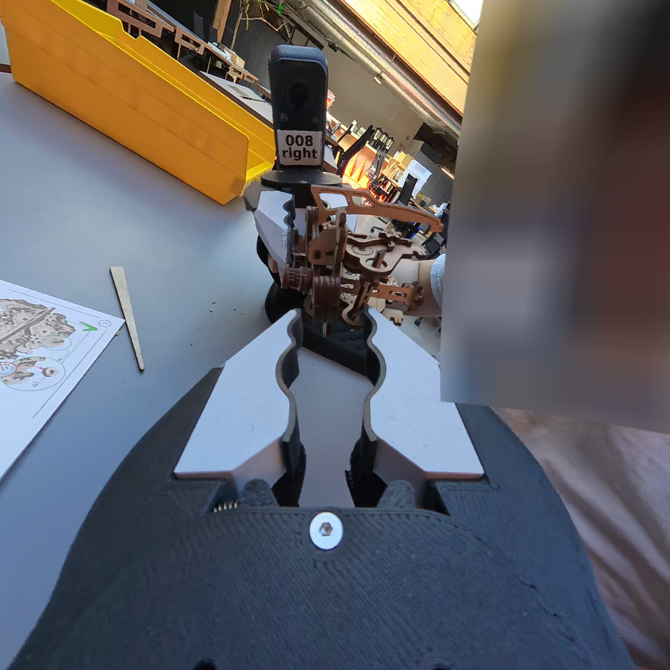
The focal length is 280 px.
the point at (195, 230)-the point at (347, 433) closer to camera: the point at (347, 433)
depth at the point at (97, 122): 36.2 centimeters
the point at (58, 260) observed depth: 20.3 centimeters
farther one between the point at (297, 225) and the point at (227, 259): the point at (227, 259)
